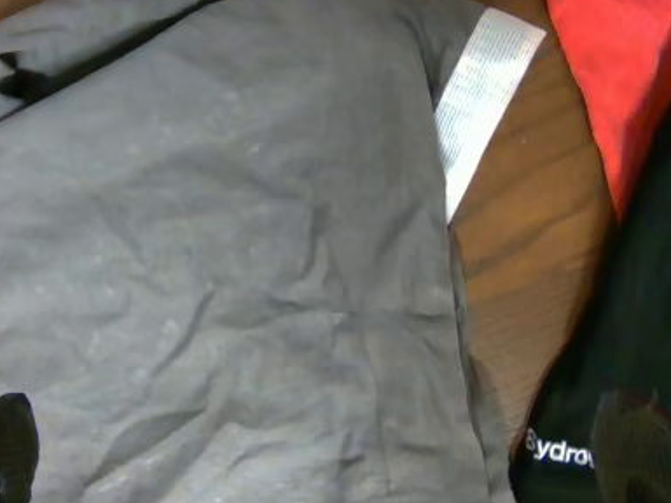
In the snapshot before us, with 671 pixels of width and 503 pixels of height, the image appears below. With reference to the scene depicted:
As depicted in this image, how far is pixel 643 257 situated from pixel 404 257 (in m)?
0.100

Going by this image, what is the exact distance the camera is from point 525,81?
244 mm

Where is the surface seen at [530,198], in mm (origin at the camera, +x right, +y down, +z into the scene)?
(85, -24, 252)

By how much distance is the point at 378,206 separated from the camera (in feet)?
0.822

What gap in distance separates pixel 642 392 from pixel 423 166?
0.139m

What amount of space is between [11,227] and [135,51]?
9.8 cm

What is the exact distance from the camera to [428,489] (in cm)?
27.4

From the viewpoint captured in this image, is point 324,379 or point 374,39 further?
point 324,379

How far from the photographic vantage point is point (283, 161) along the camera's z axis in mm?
247

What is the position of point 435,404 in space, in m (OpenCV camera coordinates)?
(0.046, 0.070, 0.267)

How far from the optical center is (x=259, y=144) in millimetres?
245

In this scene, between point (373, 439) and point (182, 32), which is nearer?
point (182, 32)

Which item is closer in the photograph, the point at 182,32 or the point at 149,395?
the point at 182,32

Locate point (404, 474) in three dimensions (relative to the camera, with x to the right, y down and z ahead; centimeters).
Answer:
(3.2, 10.5, 27.2)

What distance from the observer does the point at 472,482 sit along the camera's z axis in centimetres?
27.3

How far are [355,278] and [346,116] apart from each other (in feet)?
0.235

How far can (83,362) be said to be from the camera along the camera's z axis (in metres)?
0.261

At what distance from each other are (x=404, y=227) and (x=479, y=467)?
0.119m

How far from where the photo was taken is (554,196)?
252mm

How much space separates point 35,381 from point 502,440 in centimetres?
22.1

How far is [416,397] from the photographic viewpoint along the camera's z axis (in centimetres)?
26.6
